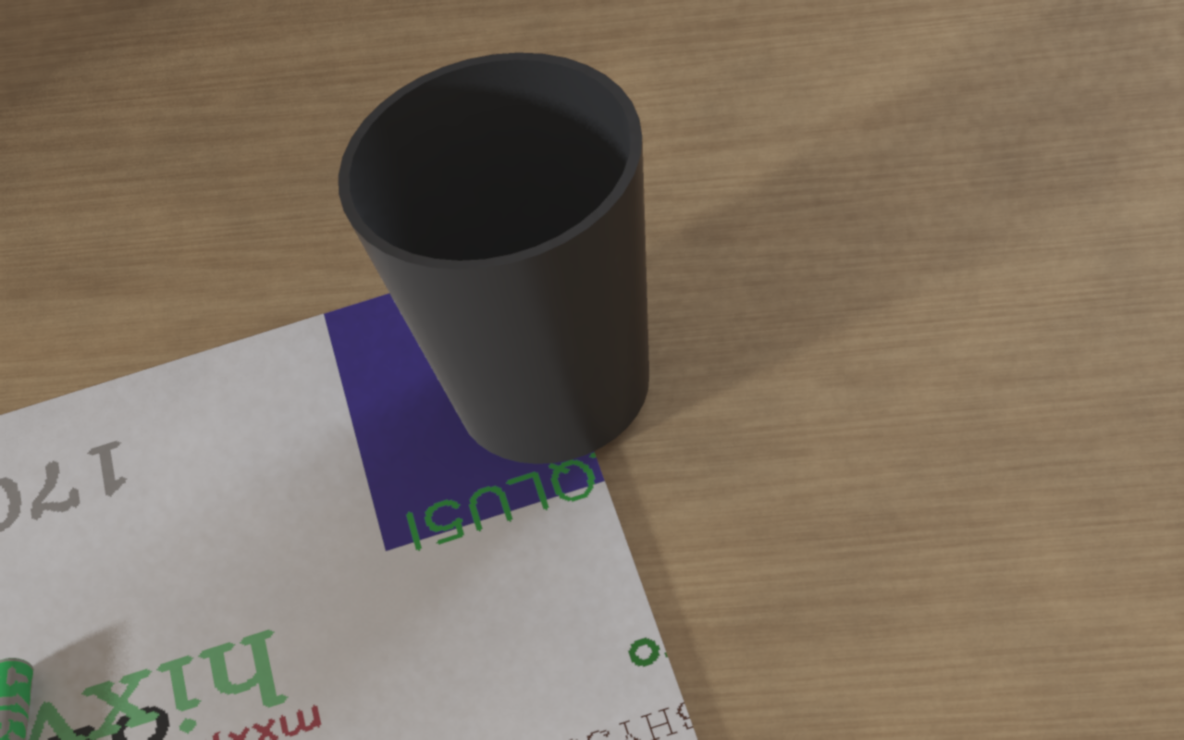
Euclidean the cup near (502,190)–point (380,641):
0.131 meters.
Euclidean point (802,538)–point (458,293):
0.117 meters.
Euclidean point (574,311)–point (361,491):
0.097 meters.
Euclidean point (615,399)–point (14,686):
0.179 meters.
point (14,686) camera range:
0.600 meters.
